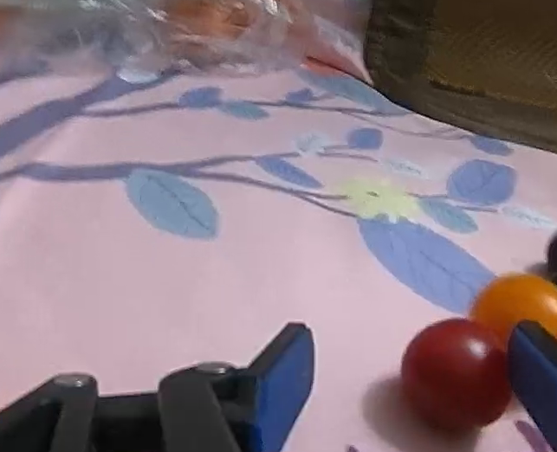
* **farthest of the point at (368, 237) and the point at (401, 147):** The point at (401, 147)
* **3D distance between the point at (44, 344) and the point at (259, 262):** 75 mm
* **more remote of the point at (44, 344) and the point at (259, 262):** The point at (259, 262)
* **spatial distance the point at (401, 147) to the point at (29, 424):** 232 mm
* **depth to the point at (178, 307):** 187 mm
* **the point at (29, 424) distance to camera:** 90 mm
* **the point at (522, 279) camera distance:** 181 mm
